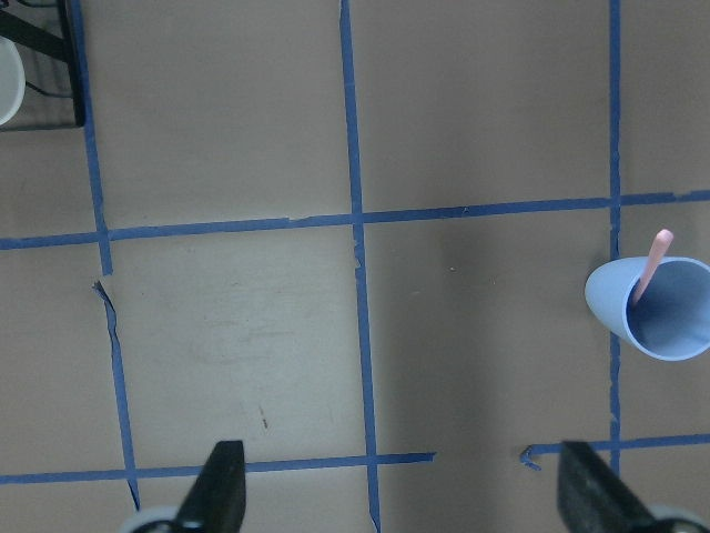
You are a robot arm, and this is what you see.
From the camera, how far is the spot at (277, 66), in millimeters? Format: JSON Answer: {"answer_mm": 465}
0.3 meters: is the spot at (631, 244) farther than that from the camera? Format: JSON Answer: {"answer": true}
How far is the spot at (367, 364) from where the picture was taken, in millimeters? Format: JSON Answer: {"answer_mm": 497}
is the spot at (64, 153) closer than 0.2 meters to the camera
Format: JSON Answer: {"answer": false}
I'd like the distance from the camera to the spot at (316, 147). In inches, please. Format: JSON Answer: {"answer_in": 18.6}
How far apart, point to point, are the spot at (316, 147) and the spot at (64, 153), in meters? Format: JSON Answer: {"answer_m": 0.233}
